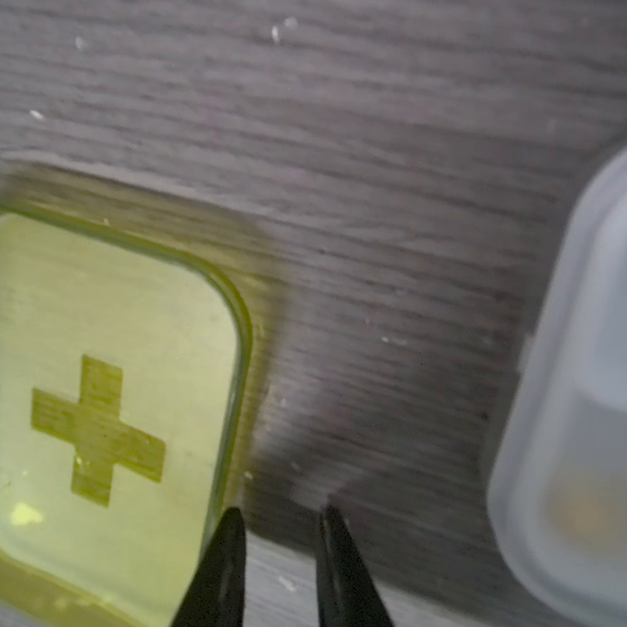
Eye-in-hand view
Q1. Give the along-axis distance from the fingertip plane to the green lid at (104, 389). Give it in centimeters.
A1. 1.9

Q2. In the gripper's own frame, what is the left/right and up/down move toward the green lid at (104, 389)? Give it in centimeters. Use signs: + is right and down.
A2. [-4.7, -2.0]

